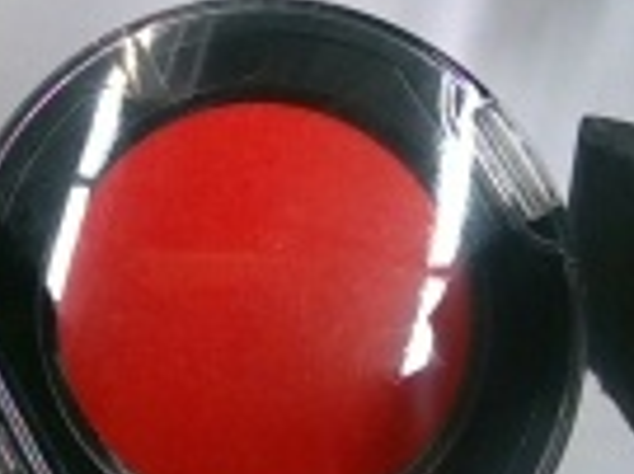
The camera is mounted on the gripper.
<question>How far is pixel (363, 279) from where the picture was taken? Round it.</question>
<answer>9 cm.</answer>
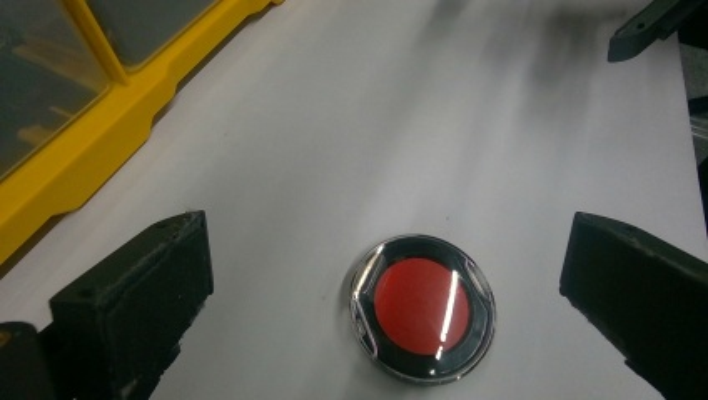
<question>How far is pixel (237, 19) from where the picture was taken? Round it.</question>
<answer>23 cm.</answer>
